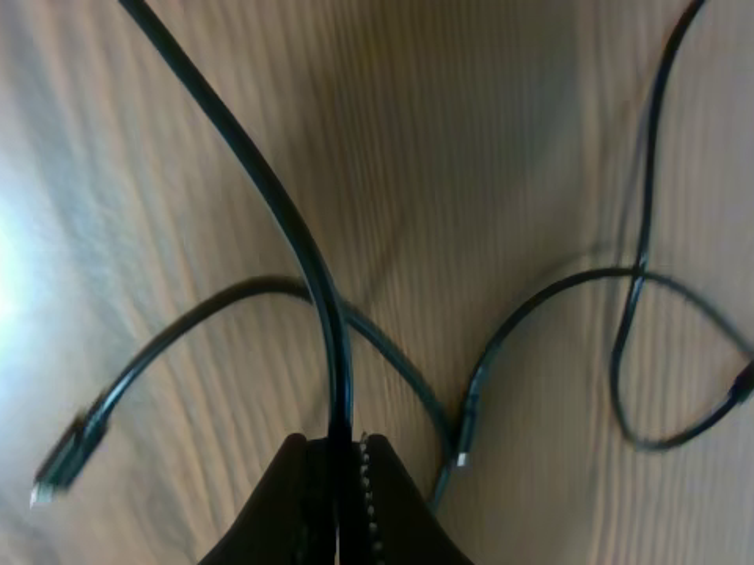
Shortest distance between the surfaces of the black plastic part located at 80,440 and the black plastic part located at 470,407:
144 millimeters
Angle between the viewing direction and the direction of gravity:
30 degrees
